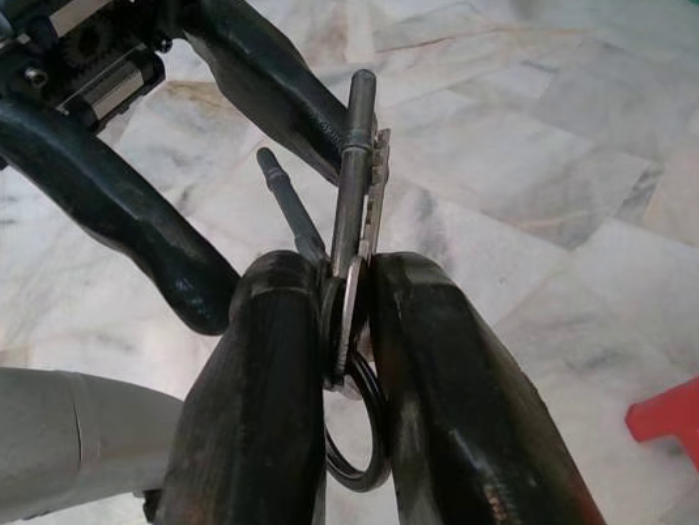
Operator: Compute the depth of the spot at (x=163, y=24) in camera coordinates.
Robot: 159mm.
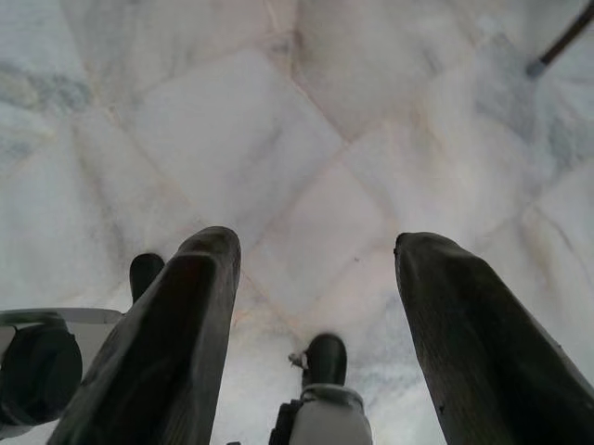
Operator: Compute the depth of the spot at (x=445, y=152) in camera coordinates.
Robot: 664mm.
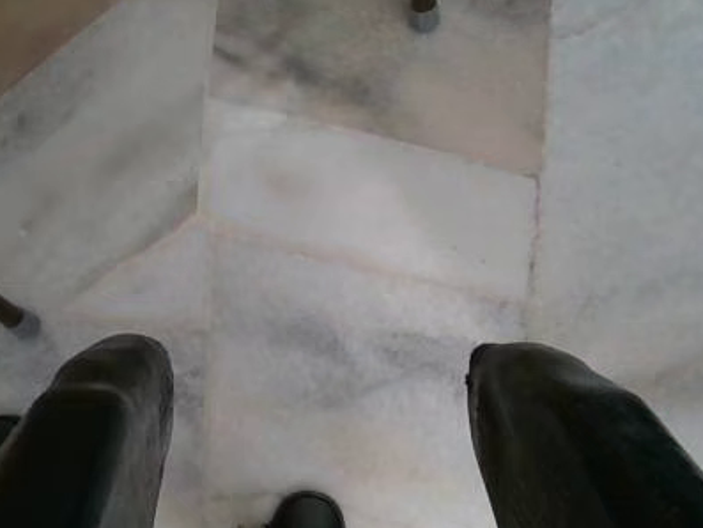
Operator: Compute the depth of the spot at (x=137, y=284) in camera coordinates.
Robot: 666mm.
